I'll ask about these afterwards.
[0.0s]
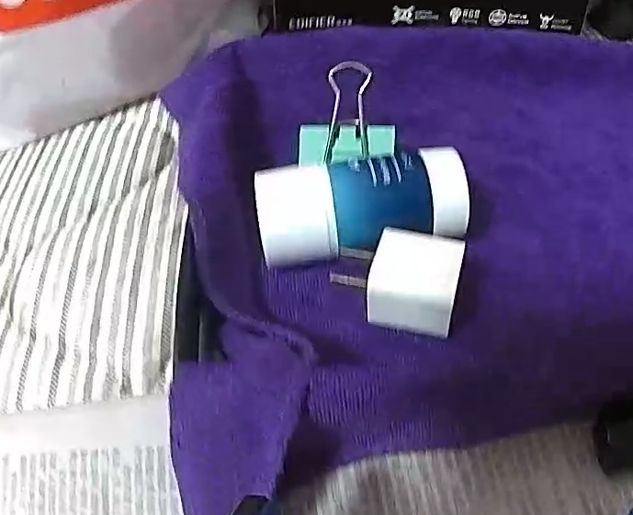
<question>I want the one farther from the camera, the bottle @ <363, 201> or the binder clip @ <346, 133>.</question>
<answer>the binder clip</answer>
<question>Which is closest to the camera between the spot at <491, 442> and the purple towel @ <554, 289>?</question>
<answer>the spot at <491, 442></answer>
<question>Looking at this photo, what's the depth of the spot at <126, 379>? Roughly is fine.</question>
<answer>198 mm</answer>
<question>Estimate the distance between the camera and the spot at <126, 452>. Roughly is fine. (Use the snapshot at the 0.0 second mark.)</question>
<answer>174 mm</answer>
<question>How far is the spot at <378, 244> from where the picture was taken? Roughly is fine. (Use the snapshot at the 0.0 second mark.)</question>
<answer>198 mm</answer>
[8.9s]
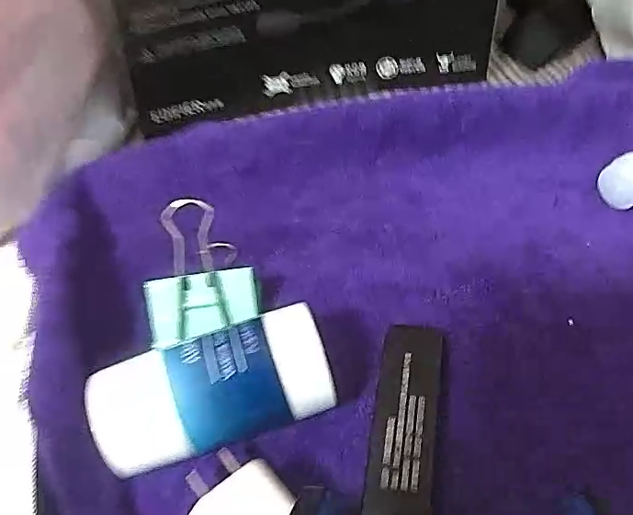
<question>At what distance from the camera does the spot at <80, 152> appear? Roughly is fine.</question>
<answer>292 mm</answer>
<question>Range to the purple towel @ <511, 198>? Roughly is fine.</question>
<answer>249 mm</answer>
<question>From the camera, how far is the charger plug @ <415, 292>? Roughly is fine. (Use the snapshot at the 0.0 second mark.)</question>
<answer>173 mm</answer>
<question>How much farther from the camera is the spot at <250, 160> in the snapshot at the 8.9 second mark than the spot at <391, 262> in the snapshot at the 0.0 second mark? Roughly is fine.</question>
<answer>72 mm</answer>
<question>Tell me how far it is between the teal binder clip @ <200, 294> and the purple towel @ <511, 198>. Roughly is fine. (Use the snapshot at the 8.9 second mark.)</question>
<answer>144 mm</answer>
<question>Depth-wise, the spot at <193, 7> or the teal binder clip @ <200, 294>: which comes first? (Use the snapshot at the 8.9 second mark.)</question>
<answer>the teal binder clip @ <200, 294></answer>
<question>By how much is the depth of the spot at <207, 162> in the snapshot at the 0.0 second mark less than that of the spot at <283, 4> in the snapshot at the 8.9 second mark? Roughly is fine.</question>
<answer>59 mm</answer>
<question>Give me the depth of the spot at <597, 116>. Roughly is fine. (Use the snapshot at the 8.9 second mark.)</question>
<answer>259 mm</answer>
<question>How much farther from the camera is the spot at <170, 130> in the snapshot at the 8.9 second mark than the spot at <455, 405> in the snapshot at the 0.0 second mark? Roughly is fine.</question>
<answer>166 mm</answer>
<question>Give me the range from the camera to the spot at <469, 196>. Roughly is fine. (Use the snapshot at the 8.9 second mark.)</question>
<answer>251 mm</answer>
